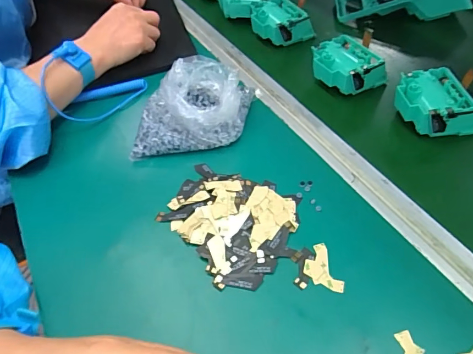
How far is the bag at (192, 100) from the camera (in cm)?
45.3
